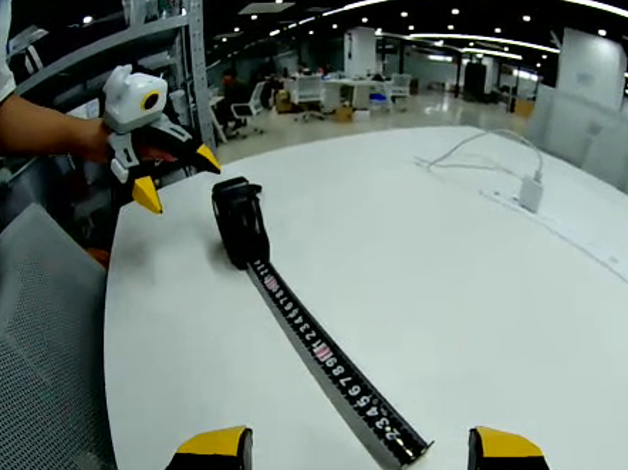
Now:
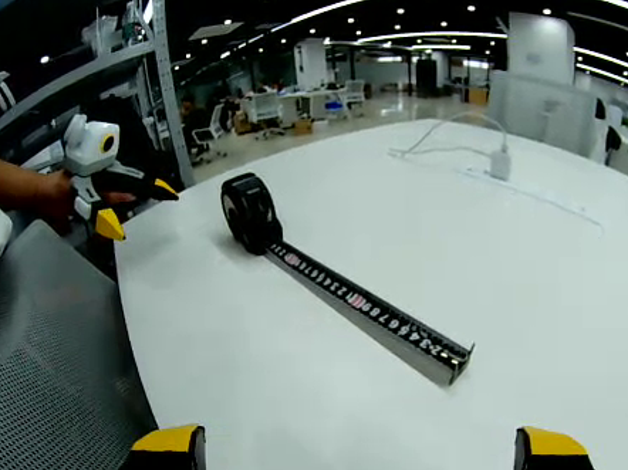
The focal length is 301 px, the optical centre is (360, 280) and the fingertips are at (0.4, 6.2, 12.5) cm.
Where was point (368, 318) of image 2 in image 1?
[328, 377]
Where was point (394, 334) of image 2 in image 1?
[350, 404]
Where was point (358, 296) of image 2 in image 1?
[326, 346]
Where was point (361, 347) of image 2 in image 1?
[315, 407]
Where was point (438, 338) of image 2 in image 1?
[397, 421]
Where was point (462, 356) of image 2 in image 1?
[419, 448]
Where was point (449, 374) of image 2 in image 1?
[399, 465]
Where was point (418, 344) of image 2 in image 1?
[374, 422]
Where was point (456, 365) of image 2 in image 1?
[410, 456]
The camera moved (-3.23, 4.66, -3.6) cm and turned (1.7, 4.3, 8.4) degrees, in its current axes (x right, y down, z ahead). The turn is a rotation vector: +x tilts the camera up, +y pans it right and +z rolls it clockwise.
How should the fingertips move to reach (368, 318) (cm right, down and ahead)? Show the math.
In image 1: (328, 377)
Lens distortion: small
Corrected for the turn = (328, 377) rotated by (-1.7, -4.3, -8.4) degrees = (320, 393)
Disparity in y = 393 - 318 = 75 px
Pixels from centre = 393 - 280 = 113 px
Depth = (focal length × move down - pixels from centre × move ahead) / disparity = (301 × 4.66 - 113 × (-3.6)) / 75 = (1402.66 - (-406.8)) / 75 = 1809.46 / 75 = 24.1 cm
Right of the camera = (x - centre x) × depth / focal length = (368 - 360) × 24.1 / 301 = 0.6 cm
Down from the camera = (y - centre y) × depth / focal length = (318 - 280) × 24.1 / 301 = 3.0 cm
Offset = (right, down, depth) - fingertips = (0.6, 3.0, 24.1) - (0.4, 6.2, 12.5) = (0.2, -3.2, 11.6) cm
Between the fingers? no
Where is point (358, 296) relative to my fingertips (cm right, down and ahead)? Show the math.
In image 1: (326, 346)
Lens distortion: small
Corrected for the turn = (326, 346) rotated by (-1.7, -4.3, -8.4) degrees = (314, 362)
Disparity in y = 362 - 296 = 66 px
Pixels from centre = 362 - 280 = 82 px
Depth = (focal length × move down - pixels from centre × move ahead) / disparity = (301 × 4.66 - 82 × (-3.6)) / 66 = (1402.66 - (-295.2)) / 66 = 1697.86 / 66 = 25.7 cm
Right of the camera = (x - centre x) × depth / focal length = (358 - 360) × 25.7 / 301 = -0.2 cm
Down from the camera = (y - centre y) × depth / focal length = (296 - 280) × 25.7 / 301 = 1.4 cm
Offset = (right, down, depth) - fingertips = (-0.2, 1.4, 25.7) - (0.4, 6.2, 12.5) = (-0.6, -4.8, 13.2) cm
Between the fingers? no
